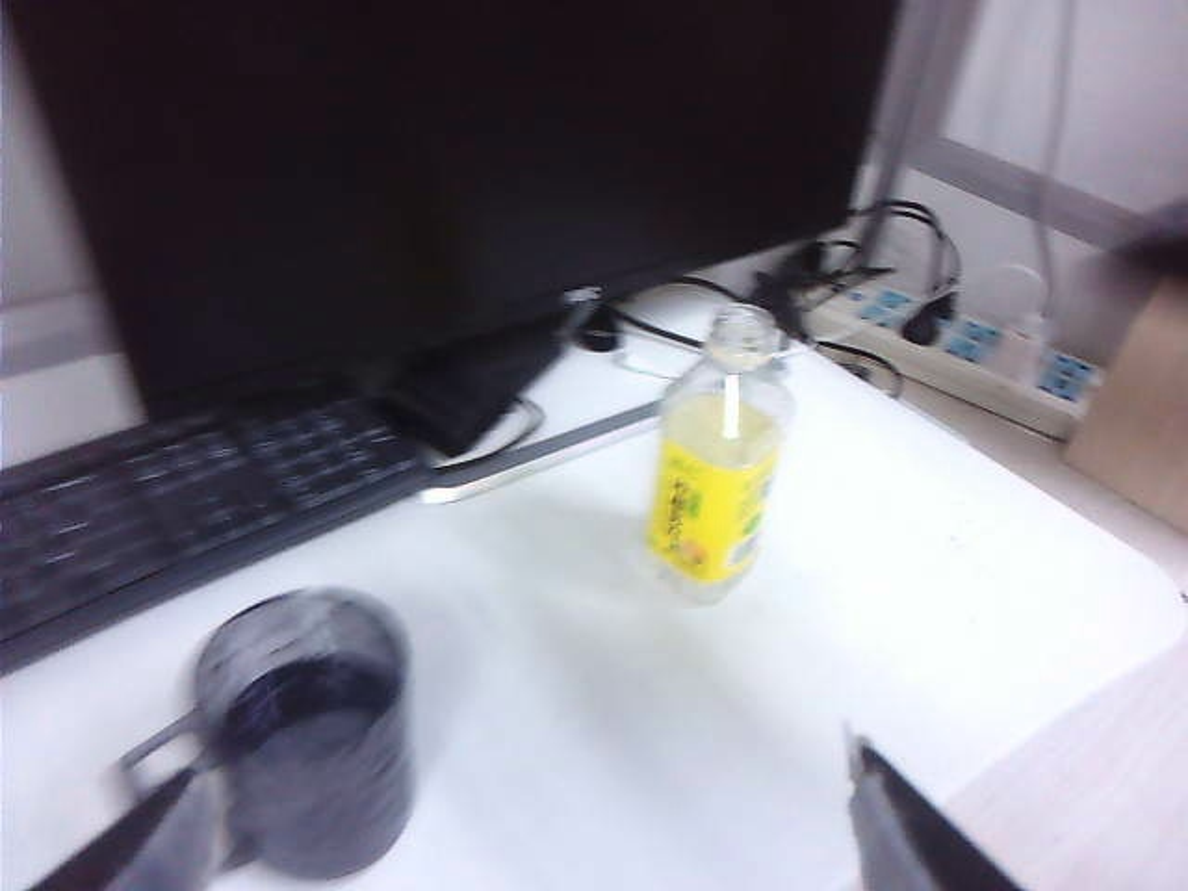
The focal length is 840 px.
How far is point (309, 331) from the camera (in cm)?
45.4
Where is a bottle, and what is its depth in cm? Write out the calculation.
Pixel: (724, 416)
Edge pixels: (663, 438), (775, 466)
Apparent span = √((775 - 663)² + (466 - 438)²) = 115 px
Real span ≈ 5.7 cm
Depth = focal length · real span / apparent span = 840 · 5.7 / 115 = 41.6 cm
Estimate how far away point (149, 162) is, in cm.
35.6
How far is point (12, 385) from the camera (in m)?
0.466
